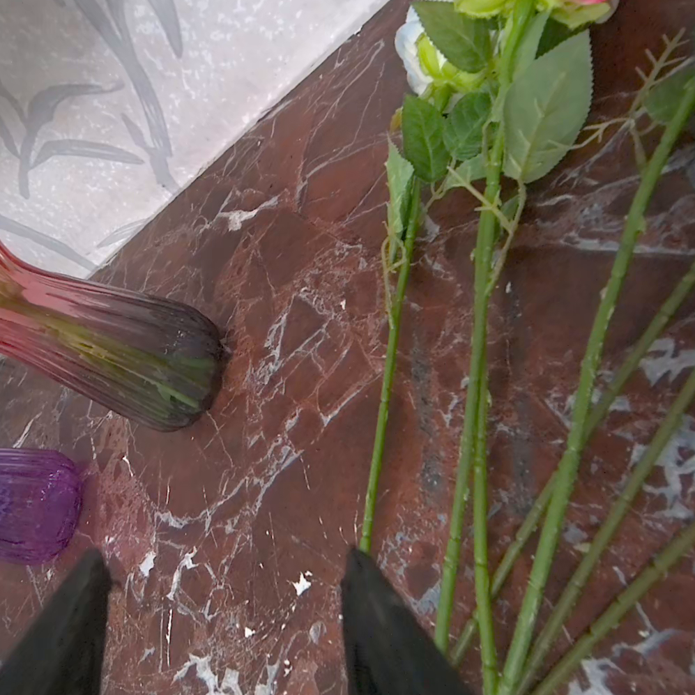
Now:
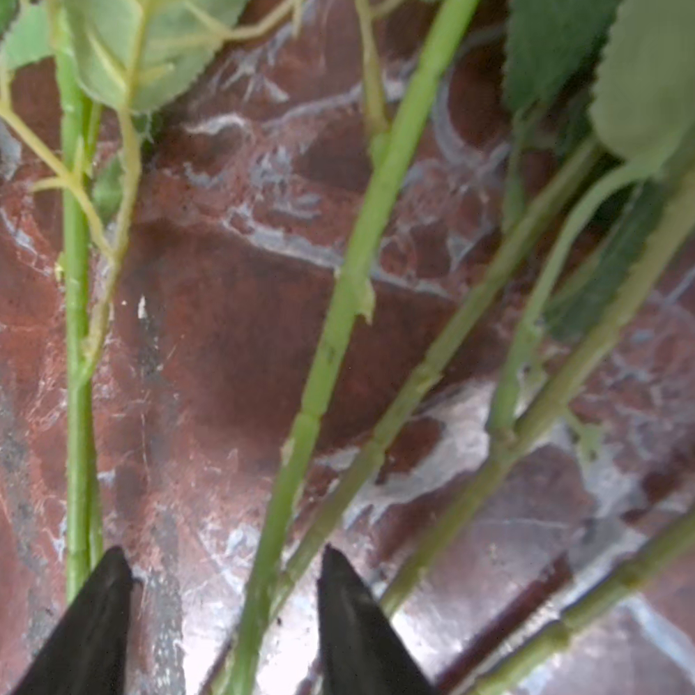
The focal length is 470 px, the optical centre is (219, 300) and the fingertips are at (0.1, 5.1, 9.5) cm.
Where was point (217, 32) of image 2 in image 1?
[563, 147]
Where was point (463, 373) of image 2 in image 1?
out of view
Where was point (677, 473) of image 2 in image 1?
out of view
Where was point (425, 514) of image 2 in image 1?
out of view
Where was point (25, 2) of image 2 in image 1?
[452, 166]
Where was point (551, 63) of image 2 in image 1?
out of view
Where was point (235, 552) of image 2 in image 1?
[571, 408]
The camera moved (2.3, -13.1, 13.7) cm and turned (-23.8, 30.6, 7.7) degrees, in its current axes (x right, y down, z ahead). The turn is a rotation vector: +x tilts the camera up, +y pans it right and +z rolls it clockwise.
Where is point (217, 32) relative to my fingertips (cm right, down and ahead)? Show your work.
Match in image 1: (563, 147)
Lens distortion: small, but non-square pixels can throw off triangulation
Estimated depth ≈ 8.4 cm
Right of the camera ≈ 0.0 cm
Down from the camera ≈ -4.5 cm
Offset = (right, down, depth) - fingertips = (0.0, -4.5, 8.4) - (0.1, 5.1, 9.5) = (-0.1, -9.6, -1.1) cm
Between the fingers? no
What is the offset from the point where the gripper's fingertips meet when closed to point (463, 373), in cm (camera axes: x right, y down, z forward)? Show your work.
Match in image 1: out of view, so can't triangulate
Estimated depth ≈ 10.3 cm
Right of the camera = (x - centre x) · depth / focal length = (463 - 219) · 10.3 / 470 = 5.3 cm
Down from the camera = (y - centre y) · depth / focal length = (373 - 300) · 10.3 / 470 = 1.6 cm
Offset = (right, down, depth) - fingertips = (5.3, 1.6, 10.3) - (0.1, 5.1, 9.5) = (5.2, -3.5, 0.8) cm
Between the fingers? no
